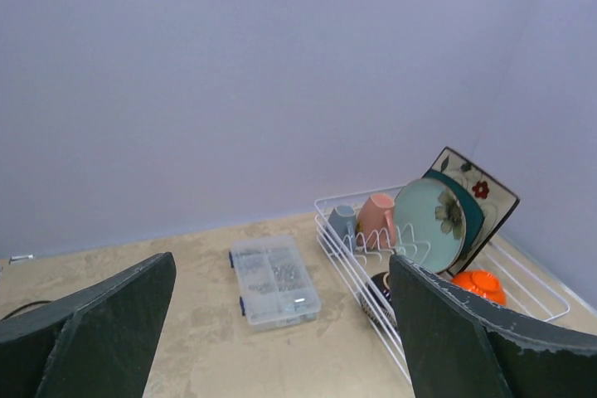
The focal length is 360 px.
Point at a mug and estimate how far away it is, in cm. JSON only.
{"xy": [375, 225], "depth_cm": 76.8}
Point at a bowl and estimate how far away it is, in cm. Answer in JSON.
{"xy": [480, 282], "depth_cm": 67.0}
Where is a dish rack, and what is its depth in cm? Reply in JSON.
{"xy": [550, 308], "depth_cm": 74.1}
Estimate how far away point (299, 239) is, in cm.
83.9
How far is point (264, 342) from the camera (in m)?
0.617
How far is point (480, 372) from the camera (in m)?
0.075
